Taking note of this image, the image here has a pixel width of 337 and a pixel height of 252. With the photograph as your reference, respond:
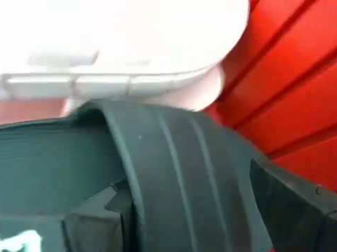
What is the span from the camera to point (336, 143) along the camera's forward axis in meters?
0.115

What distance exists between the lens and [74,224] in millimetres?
39

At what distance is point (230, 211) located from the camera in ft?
0.307

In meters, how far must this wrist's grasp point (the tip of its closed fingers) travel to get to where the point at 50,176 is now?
0.074

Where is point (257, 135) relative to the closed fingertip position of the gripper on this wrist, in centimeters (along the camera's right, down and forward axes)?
(5.1, -1.1, 6.3)

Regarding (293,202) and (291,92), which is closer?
(293,202)

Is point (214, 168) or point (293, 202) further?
point (214, 168)

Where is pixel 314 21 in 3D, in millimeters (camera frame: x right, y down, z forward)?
(77, -56, 114)

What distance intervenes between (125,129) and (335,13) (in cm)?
11.4

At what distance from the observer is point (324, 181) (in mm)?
125

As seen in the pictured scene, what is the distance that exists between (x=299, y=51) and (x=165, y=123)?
0.312 feet

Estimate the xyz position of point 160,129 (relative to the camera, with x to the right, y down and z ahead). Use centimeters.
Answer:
(-0.3, 0.1, 8.7)

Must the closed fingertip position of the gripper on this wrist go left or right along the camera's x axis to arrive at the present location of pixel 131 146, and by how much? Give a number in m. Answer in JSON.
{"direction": "left", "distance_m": 0.030}

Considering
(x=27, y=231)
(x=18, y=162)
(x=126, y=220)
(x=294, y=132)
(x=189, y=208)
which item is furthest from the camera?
(x=294, y=132)

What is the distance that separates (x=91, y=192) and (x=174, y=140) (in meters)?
0.053

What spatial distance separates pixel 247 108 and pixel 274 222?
111 mm

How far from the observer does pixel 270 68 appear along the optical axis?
0.484 feet

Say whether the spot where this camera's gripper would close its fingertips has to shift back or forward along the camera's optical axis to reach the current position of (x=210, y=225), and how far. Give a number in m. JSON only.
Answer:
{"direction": "back", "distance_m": 0.023}

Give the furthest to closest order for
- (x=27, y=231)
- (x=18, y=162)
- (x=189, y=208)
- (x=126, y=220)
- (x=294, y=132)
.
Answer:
(x=294, y=132) > (x=18, y=162) > (x=189, y=208) > (x=126, y=220) > (x=27, y=231)

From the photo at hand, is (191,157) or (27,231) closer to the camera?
(27,231)

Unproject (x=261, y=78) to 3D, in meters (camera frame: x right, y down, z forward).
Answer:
(0.066, -0.034, 0.156)

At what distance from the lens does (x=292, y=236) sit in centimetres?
6.9

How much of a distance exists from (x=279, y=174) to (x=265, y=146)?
0.091m

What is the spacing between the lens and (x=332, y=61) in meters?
0.110

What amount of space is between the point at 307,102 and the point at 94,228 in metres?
0.131

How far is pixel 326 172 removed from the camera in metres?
0.124

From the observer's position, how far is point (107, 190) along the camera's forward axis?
0.231 ft
